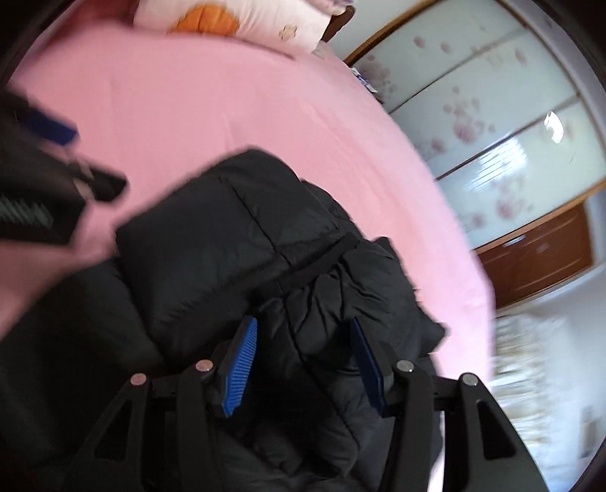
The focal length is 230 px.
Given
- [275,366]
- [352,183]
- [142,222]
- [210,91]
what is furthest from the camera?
[352,183]

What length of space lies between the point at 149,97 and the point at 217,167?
8.29 inches

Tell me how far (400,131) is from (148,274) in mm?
1361

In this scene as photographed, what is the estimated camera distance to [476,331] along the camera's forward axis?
2.281ft

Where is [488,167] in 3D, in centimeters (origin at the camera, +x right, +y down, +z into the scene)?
(142.9, -72.0, 127.1)

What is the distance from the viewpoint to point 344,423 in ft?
0.33

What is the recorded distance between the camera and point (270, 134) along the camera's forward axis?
34.2 centimetres

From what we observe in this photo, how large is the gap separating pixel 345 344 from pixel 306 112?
20.32 inches

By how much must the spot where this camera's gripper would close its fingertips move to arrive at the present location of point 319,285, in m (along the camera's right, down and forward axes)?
(0.008, -0.022, 0.007)

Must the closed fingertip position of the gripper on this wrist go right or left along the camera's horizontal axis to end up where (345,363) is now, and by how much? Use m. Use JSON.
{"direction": "right", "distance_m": 0.021}

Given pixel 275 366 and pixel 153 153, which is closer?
pixel 275 366

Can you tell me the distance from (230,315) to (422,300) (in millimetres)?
442

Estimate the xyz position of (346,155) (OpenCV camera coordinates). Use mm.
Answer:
(97, -240, 486)

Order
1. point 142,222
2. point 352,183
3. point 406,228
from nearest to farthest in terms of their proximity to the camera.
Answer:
point 142,222 < point 352,183 < point 406,228

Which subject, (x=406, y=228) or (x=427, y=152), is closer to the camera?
(x=406, y=228)

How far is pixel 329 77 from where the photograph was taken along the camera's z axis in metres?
0.74

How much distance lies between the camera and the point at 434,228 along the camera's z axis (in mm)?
731

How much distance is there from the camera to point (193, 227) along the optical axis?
144 millimetres

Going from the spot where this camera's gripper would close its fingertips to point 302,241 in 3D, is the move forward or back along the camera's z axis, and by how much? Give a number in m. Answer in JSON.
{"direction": "forward", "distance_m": 0.036}

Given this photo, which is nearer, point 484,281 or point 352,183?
point 352,183

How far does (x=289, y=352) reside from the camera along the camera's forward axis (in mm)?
118

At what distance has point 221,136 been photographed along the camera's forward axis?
0.28 m

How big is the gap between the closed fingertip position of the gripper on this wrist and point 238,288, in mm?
49

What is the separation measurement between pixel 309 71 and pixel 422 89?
4.446 ft

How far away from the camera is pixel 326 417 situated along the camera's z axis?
0.342 ft

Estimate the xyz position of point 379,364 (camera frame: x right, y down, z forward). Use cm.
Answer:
(2.8, 3.9, 7.8)

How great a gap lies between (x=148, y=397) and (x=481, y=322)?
113.4 cm
